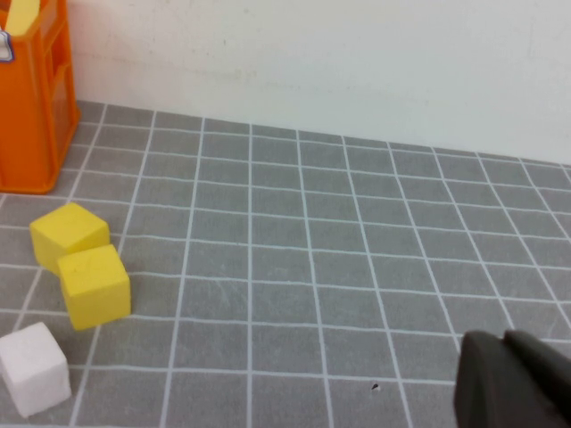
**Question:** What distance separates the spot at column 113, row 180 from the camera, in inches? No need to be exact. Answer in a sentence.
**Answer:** Seen from the camera, the spot at column 113, row 180 lies at a depth of 18 in.

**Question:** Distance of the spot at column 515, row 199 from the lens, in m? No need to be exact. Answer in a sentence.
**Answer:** From where the picture was taken, the spot at column 515, row 199 is about 0.54 m away.

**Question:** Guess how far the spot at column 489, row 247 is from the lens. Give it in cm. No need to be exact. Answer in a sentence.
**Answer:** Looking through the camera, the spot at column 489, row 247 is about 48 cm away.

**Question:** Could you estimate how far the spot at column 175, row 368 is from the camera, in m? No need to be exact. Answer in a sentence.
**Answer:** From the lens, the spot at column 175, row 368 is about 0.34 m away.

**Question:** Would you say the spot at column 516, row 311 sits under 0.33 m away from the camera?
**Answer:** No

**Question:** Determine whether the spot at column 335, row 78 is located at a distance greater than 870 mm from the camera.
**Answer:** No

